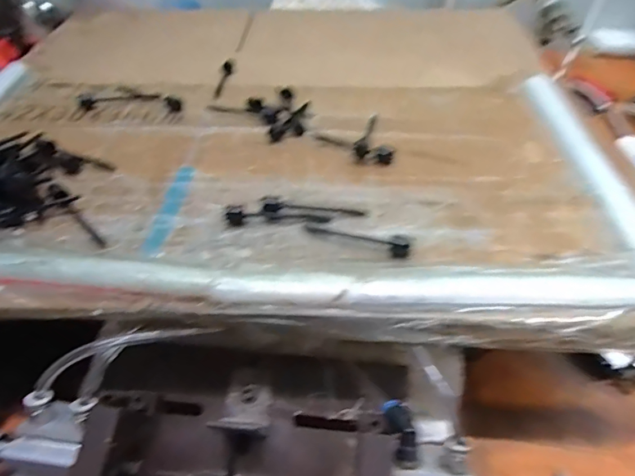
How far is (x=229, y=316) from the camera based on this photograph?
0.990 ft

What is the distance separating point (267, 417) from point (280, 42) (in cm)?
53.2

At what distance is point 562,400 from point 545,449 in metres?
0.049

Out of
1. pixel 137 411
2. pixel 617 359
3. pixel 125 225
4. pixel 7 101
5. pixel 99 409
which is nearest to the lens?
pixel 99 409

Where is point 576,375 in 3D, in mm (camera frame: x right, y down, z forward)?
(241, 128, 415)

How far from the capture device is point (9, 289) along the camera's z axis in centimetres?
31.2

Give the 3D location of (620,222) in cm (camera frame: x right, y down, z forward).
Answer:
(23.9, -1.2, 35.3)

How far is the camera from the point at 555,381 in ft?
1.357

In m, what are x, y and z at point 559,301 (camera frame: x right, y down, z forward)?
(0.165, 0.043, 0.304)

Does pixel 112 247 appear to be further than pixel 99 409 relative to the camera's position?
Yes

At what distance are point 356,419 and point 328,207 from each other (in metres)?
0.170

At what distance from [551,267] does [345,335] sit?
0.525 feet

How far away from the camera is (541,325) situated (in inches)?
11.62

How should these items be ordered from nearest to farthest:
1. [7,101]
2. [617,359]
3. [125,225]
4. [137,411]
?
[137,411] → [125,225] → [617,359] → [7,101]

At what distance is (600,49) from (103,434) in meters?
1.008

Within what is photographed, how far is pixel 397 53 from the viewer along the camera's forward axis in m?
0.638

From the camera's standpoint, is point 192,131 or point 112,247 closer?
point 112,247

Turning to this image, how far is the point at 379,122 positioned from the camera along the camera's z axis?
1.536 ft

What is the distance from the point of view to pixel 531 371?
0.419 meters

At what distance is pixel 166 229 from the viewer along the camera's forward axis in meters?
0.364

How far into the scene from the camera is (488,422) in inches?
15.38

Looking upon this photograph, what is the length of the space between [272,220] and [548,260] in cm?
21.6

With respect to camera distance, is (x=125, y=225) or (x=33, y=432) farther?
(x=125, y=225)
